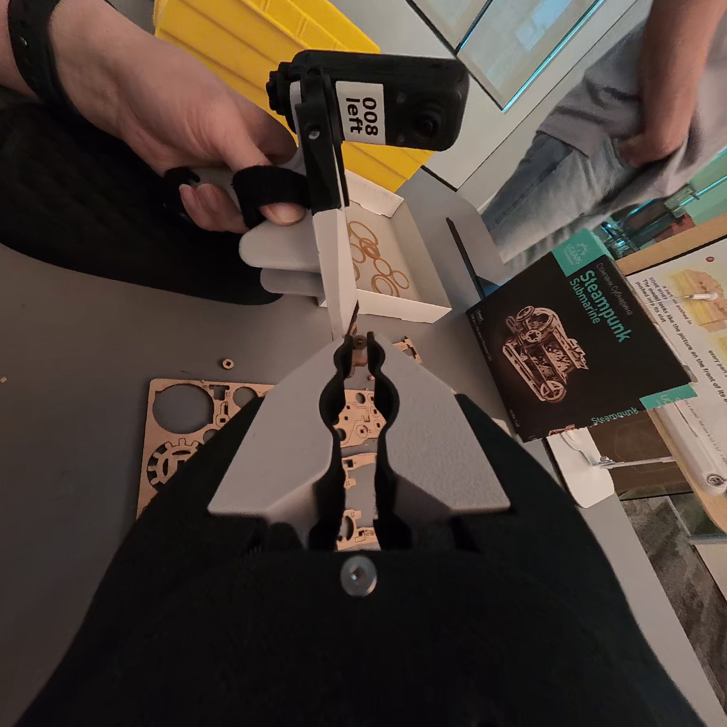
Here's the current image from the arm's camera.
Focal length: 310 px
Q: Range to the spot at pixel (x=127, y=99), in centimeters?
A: About 16.0 centimeters
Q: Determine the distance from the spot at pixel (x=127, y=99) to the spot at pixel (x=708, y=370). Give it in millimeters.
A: About 542 millimeters
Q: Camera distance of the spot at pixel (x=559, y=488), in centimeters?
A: About 6.8 centimeters
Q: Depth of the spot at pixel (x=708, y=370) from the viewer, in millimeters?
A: About 327 millimeters
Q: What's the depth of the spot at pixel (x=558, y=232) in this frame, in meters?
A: About 1.031 meters
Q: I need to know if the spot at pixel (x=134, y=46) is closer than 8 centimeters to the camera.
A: No
